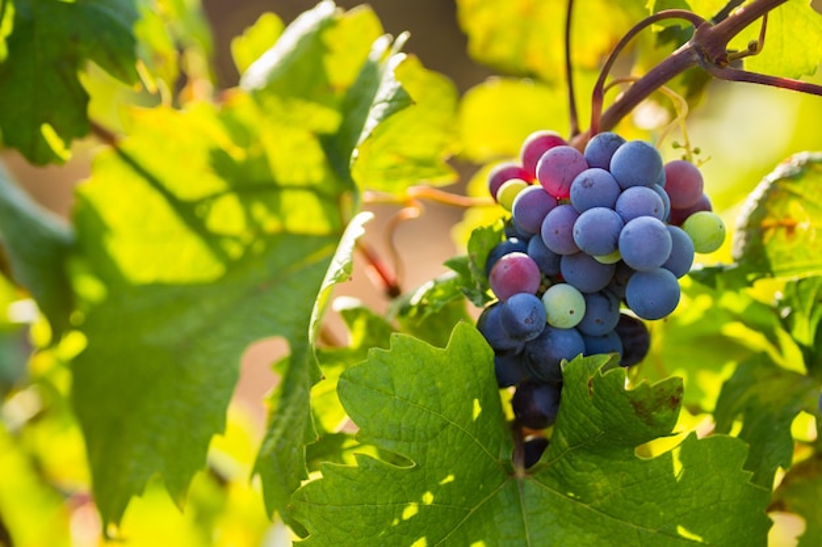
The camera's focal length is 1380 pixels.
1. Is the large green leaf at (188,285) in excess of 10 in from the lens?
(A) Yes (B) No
(A) Yes
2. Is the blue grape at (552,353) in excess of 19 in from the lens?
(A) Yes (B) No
(B) No
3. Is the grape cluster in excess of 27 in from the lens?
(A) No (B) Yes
(A) No
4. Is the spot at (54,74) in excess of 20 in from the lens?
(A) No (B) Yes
(A) No
